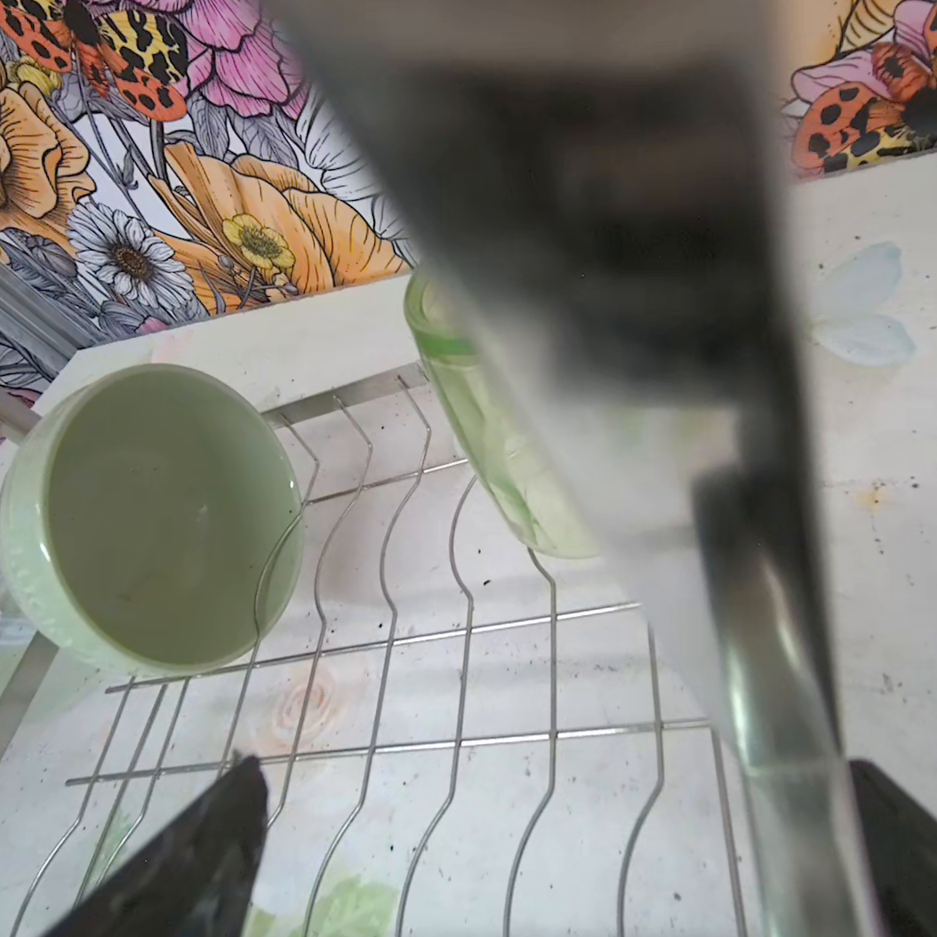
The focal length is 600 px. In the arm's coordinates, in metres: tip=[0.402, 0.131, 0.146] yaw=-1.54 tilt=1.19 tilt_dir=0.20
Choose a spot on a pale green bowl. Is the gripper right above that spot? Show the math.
Pale green bowl: at (152, 501)
Where the gripper would land: (705, 888)
Offset right in the picture ~ -0.183 m
Offset up in the picture ~ 0.122 m
Picture right, in the arm's axes = (cos(yaw), sin(yaw)) = (cos(-1.54), sin(-1.54)) = (0.031, -1.000)
Picture up, in the arm's axes = (-sin(yaw), cos(yaw)) = (1.000, 0.031)
Move = offset right * picture right + offset up * picture up = -0.183 * (0.031, -1.000) + 0.122 * (1.000, 0.031) = (0.116, 0.187) m
New position = tip + move = (0.402, 0.131) + (0.116, 0.187) = (0.518, 0.318) m
Length of the move = sqrt(0.116**2 + 0.187**2) = 0.220 m
Lined up (within 0.02 m)? 0.220 >= 0.02, so no
